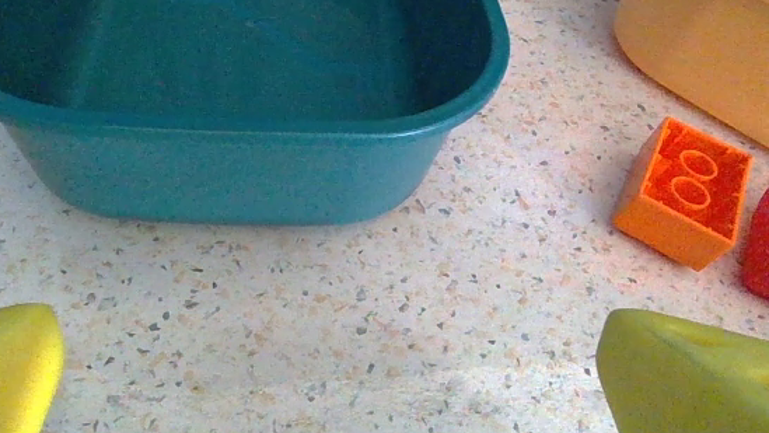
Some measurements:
Q: From the camera's view, to reach the teal tray at [223, 14], which way must the orange brick at [680, 203] travel horizontally?
1) right
2) left
A: 2) left
Q: Which way, left or right, should the yellow tray at [692, 17] be dragged across the image to reach the teal tray at [223, 14]?
1) right
2) left
A: 2) left
Q: Picture-wise, is the yellow tray at [692, 17] up or down from the orange brick at [680, 203]?
1) down
2) up
A: 2) up
Q: The orange brick at [680, 203] is the goal: which vertical direction on screen gets the teal tray at [223, 14] there?
1) up
2) down
A: 2) down
Q: If the camera-carrying gripper advances 7 cm, do the fingertips travel past the point even with the yellow tray at [692, 17]?
1) Yes
2) No
A: 2) No
